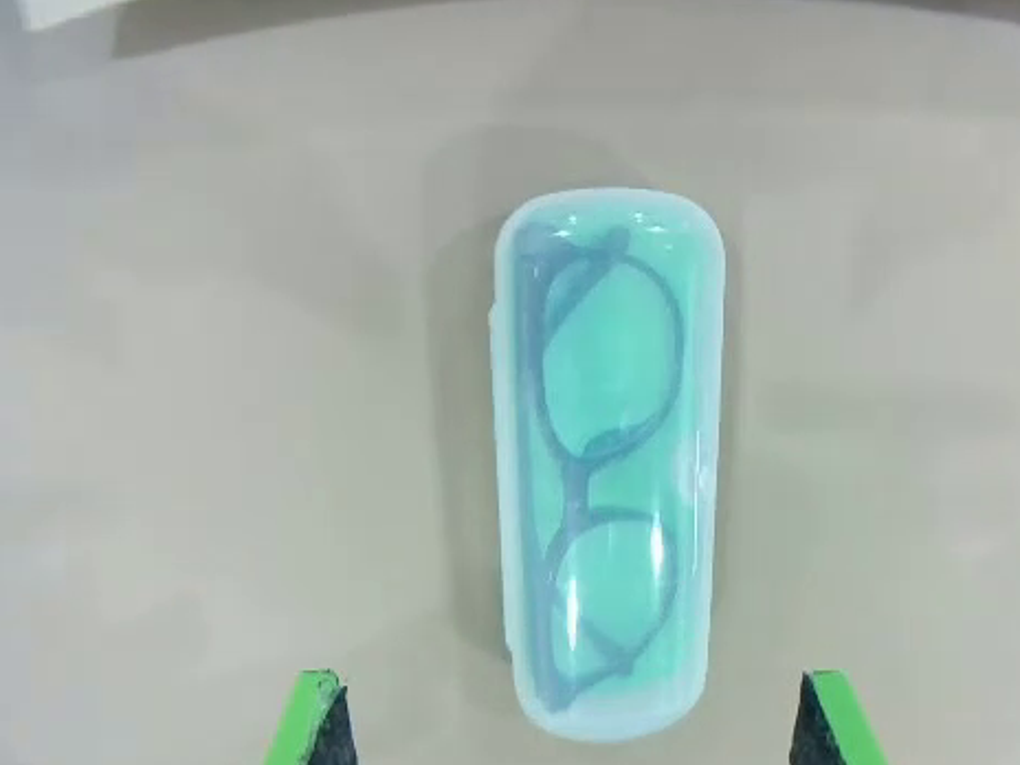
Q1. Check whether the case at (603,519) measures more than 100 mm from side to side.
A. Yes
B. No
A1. B

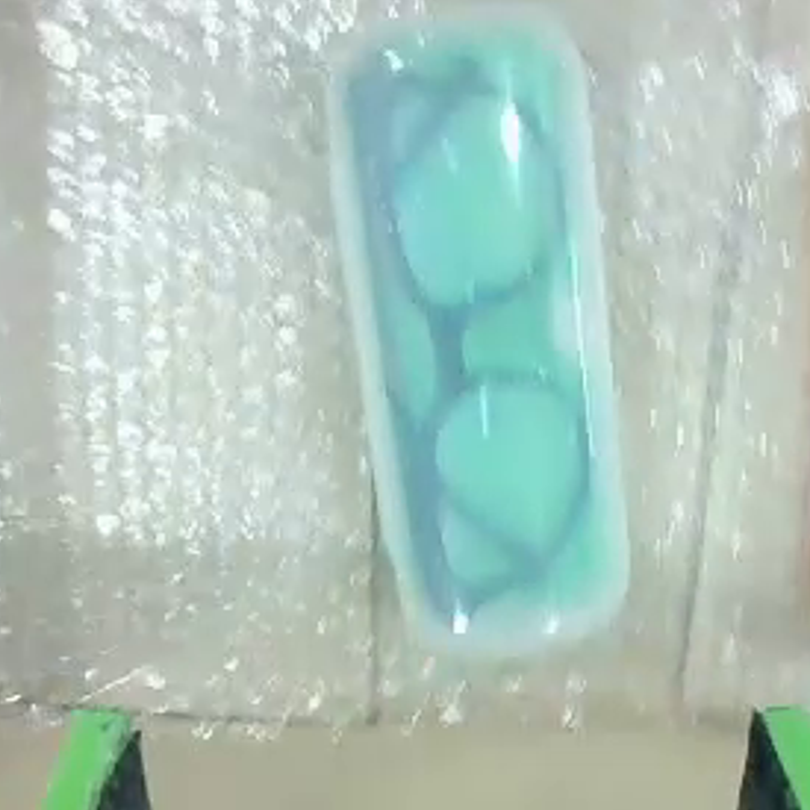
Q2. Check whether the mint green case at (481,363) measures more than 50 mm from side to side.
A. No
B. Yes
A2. B

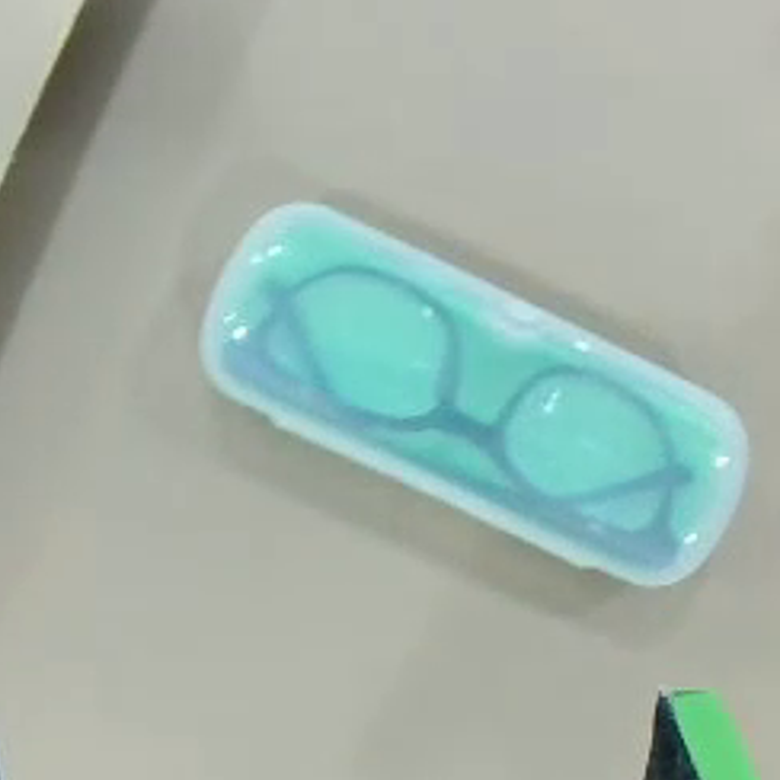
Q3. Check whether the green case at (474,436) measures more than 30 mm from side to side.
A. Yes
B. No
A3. A

